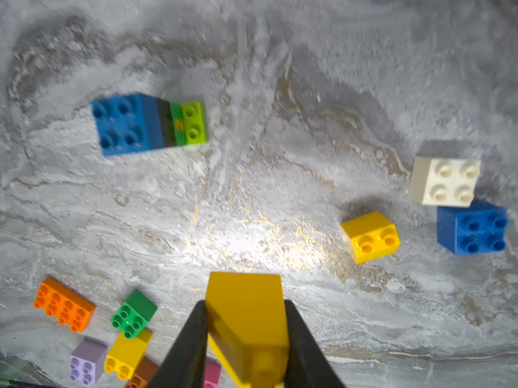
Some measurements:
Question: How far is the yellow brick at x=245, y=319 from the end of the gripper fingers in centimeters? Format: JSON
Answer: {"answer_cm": 1.6}

